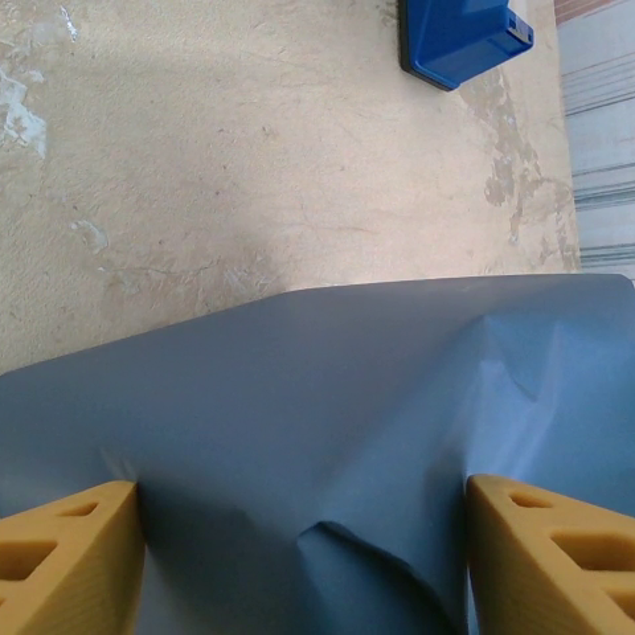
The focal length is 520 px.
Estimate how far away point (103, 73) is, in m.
0.198
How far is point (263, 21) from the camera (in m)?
0.256
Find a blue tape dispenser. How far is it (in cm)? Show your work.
Position in the image: (459, 32)
Edges: (400, 45), (532, 45)
Size in the image = 532 - 400 = 132 px
Physical size ≈ 8.2 cm
Distance = focal length · physical size / size in the image = 520 · 8.2 / 132 = 32.3 cm
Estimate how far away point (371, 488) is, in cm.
7.3
